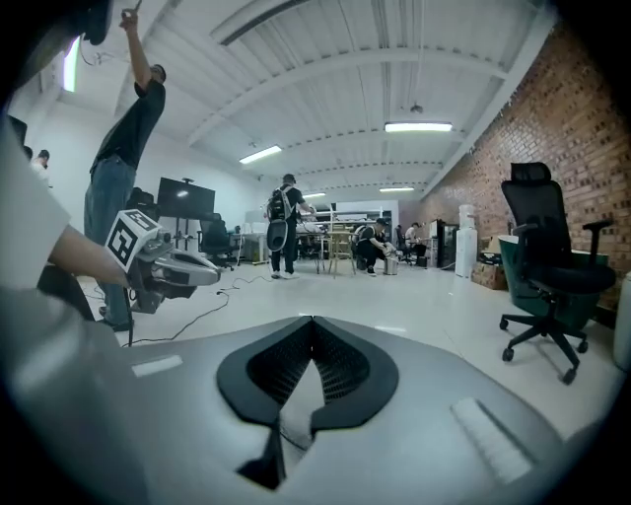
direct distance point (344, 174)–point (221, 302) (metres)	4.5
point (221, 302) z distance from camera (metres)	1.1
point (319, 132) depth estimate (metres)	2.7
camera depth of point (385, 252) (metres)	2.6
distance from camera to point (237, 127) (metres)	2.3
